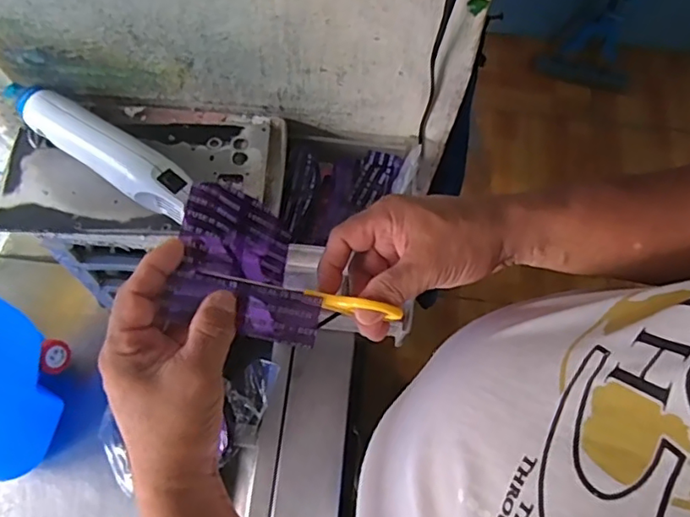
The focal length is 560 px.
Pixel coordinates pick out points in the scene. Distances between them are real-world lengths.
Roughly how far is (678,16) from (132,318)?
1611 millimetres

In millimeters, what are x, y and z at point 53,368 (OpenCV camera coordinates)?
(-332, 126, 636)

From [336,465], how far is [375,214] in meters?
0.42

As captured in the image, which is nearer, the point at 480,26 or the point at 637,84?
the point at 480,26

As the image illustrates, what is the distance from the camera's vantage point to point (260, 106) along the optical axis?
545 millimetres

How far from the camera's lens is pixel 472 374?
327mm

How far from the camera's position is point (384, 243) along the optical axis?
0.37 meters

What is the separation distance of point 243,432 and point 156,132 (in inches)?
14.10

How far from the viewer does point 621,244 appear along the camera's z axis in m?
0.34

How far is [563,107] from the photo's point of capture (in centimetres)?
153.9

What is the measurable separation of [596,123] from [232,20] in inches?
52.53

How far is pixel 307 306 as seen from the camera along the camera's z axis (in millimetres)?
352

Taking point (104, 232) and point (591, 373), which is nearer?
point (591, 373)

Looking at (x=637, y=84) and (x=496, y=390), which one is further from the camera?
(x=637, y=84)

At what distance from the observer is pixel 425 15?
42.9 centimetres

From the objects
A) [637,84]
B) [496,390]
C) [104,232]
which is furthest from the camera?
[637,84]

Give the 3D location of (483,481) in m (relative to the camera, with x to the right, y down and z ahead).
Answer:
(0.068, 0.109, 0.274)

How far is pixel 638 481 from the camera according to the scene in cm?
21.3

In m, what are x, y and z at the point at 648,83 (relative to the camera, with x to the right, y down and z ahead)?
(0.867, -0.501, 1.593)

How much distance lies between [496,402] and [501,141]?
4.250 feet

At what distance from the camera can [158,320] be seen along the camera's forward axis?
1.146 feet

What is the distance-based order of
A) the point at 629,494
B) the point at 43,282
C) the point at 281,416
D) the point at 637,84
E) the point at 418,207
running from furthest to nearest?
the point at 637,84, the point at 43,282, the point at 281,416, the point at 418,207, the point at 629,494

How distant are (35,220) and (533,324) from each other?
16.78 inches
